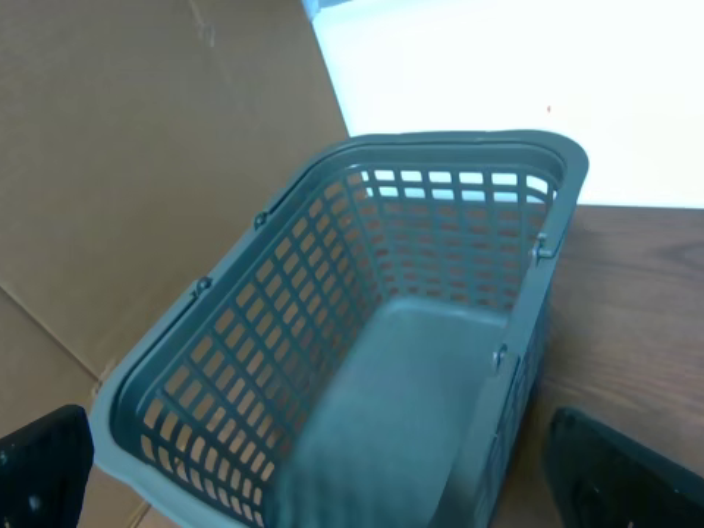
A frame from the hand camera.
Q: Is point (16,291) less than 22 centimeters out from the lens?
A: No
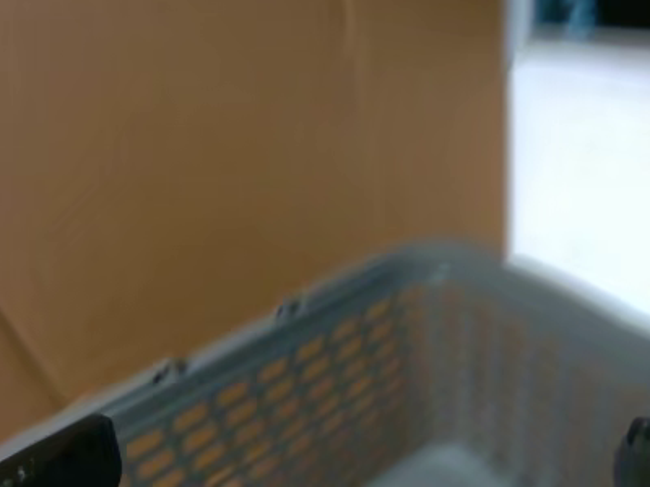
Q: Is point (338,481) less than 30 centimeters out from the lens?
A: No
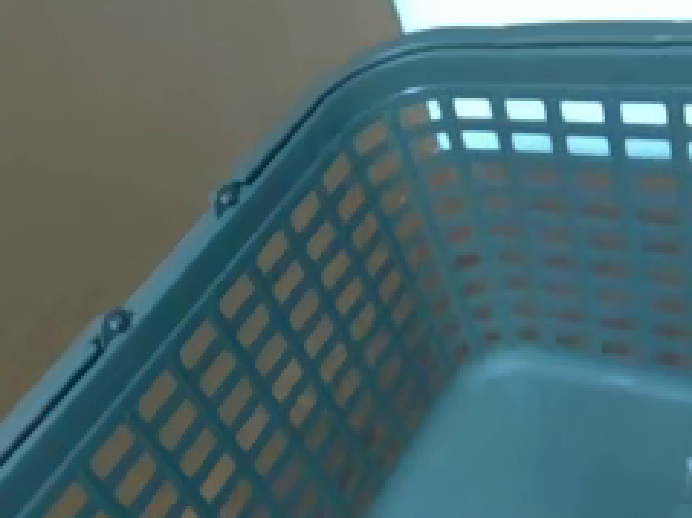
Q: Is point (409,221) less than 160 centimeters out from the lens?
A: Yes
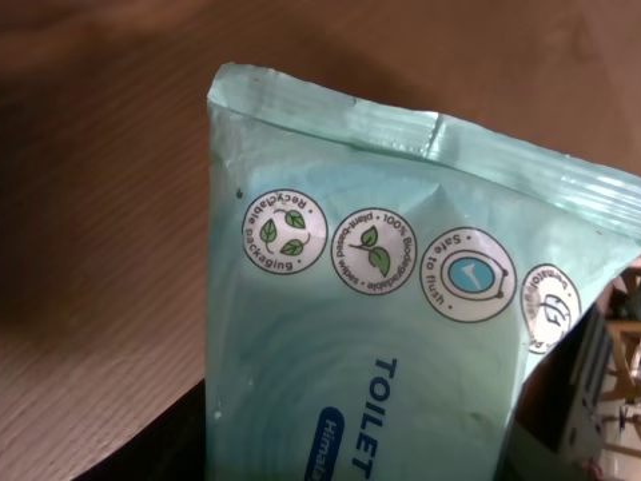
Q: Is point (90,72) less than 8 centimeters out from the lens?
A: No
